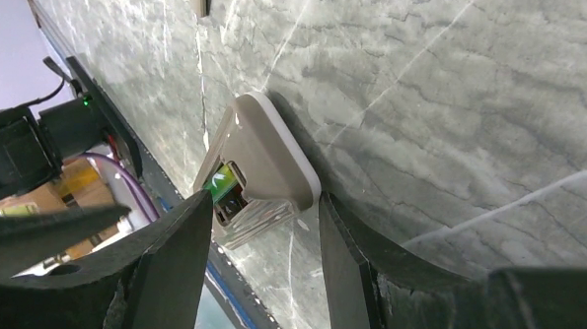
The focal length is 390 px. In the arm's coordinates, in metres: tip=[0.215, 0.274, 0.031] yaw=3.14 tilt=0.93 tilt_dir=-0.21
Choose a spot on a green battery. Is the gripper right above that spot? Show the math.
Green battery: at (222, 181)
Going straight down, the gripper lands at: (265, 200)
Error right in the image ≈ -0.028 m
Error up in the image ≈ -0.010 m (measured parallel to the ground, though from here the point appears above the landing spot)
Image right, in the arm's axes = (cos(yaw), sin(yaw)) = (cos(3.14), sin(3.14)) = (-1.000, 0.002)
Image up, in the arm's axes = (-sin(yaw), cos(yaw)) = (-0.002, -1.000)
Move = error right · image right + error up · image up = -0.028 · (-1.000, 0.002) + (-0.010) · (-0.002, -1.000) = (0.028, 0.010) m
Target = tip + move = (0.215, 0.274) + (0.028, 0.010) = (0.243, 0.284) m
Length of the move = √(0.028² + 0.010²) = 0.030 m
Lined up (within 0.02 m)? 0.030 ≥ 0.02, so no
